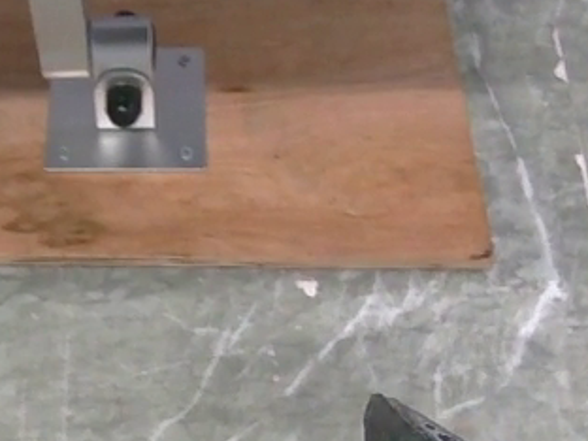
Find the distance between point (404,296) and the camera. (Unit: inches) 19.3 in, roughly.
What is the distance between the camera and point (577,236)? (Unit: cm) That's 53.0 cm.
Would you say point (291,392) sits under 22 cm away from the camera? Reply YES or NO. NO.
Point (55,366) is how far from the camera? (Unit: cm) 43.5 cm.
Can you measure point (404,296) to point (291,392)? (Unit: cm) 9.3 cm or so.
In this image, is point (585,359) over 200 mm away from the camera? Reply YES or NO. YES.
